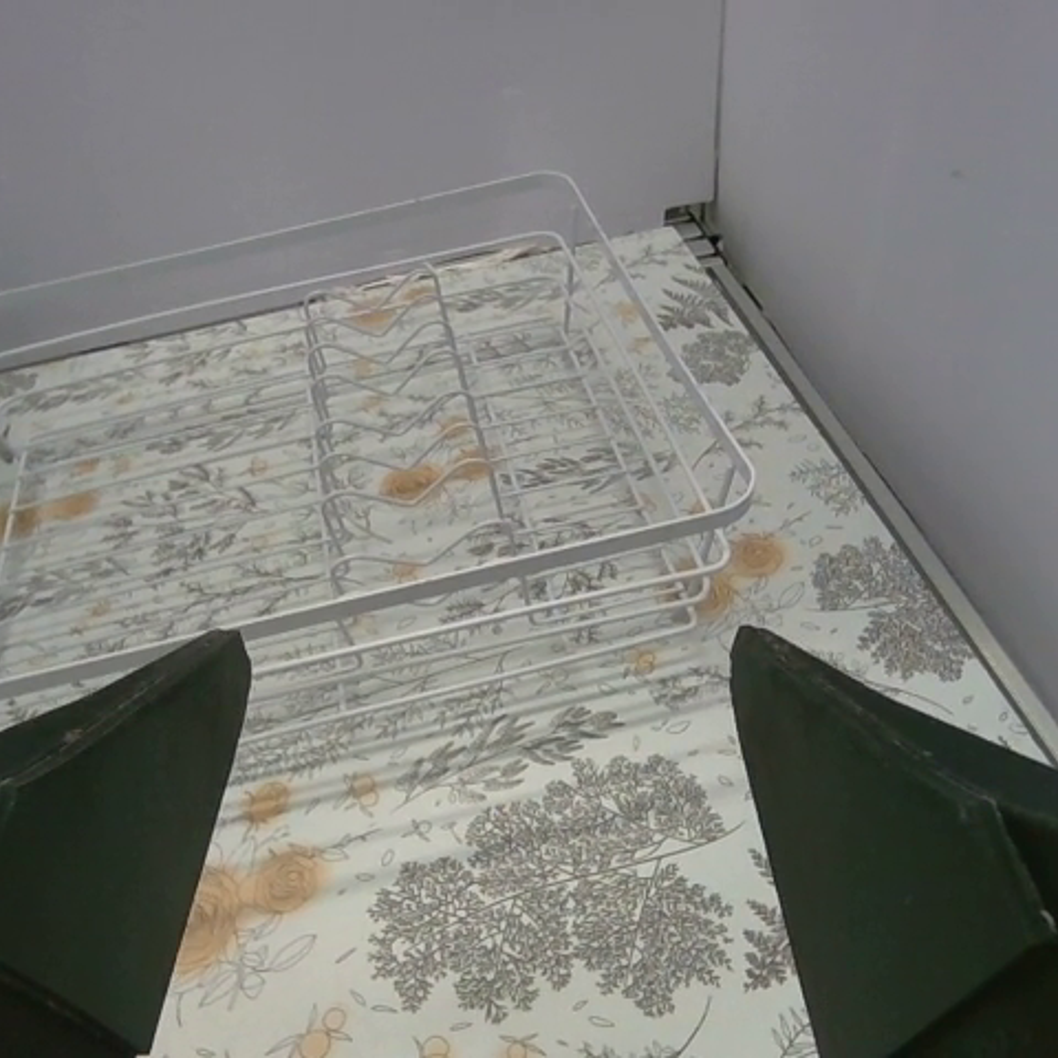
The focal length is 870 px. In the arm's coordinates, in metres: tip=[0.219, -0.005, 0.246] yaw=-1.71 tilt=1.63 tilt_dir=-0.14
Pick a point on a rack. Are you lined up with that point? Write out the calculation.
Rack: at (428, 452)
Where the gripper would land if it went straight down: (576, 1024)
Error right in the picture ≈ -0.074 m
Error up in the picture ≈ 0.324 m
Picture right, in the arm's axes = (cos(yaw), sin(yaw)) = (cos(-1.71), sin(-1.71)) = (-0.139, -0.990)
Picture up, in the arm's axes = (-sin(yaw), cos(yaw)) = (0.990, -0.139)
Move = error right * picture right + error up * picture up = -0.074 * (-0.139, -0.990) + 0.324 * (0.990, -0.139) = (0.331, 0.028) m
Target = tip + move = (0.219, -0.005) + (0.331, 0.028) = (0.550, 0.023) m
Length of the move = sqrt(0.331^2 + 0.028^2) = 0.332 m
Lined up (within 0.02 m)? 0.332 >= 0.02, so no
